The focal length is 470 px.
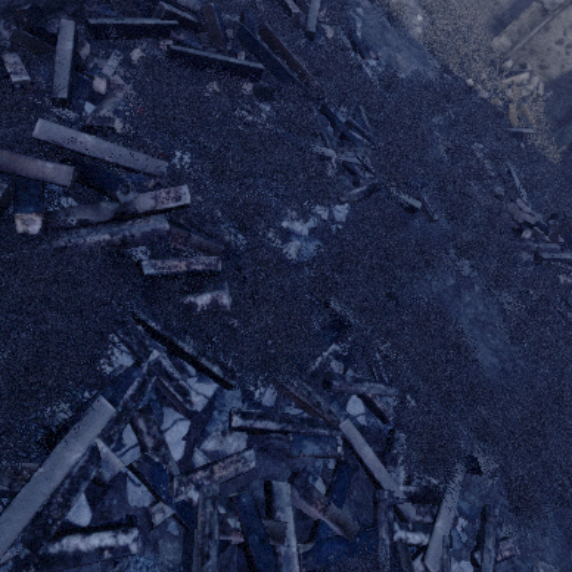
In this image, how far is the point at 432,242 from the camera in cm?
874

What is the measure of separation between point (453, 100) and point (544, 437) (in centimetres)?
845

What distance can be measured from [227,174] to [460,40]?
11.4m

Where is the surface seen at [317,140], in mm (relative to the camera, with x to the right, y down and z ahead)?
(513, -2419, 7654)

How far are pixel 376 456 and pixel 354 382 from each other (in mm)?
911

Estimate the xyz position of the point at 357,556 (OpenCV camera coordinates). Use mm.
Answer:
(724, 2758, 5097)

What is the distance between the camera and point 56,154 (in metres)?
5.13

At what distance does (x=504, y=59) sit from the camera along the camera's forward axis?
1555cm

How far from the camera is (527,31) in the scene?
1464cm

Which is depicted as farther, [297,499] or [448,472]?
[448,472]

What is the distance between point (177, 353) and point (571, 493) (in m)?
6.11

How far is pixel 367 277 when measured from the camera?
6.72 metres

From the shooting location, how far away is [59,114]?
17.7 feet

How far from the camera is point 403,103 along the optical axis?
33.7 feet

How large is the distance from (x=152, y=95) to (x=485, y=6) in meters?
16.0

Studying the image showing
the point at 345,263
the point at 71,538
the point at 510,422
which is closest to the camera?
the point at 71,538

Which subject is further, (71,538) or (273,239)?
(273,239)

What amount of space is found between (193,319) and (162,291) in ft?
1.54

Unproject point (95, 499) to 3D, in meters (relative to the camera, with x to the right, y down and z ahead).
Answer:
(-1.65, 1.82, 4.15)

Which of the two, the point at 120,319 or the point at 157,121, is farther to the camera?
the point at 157,121

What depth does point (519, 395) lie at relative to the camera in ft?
25.2

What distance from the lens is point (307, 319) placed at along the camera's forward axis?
5.94m

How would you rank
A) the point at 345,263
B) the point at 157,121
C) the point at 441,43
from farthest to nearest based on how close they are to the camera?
1. the point at 441,43
2. the point at 345,263
3. the point at 157,121
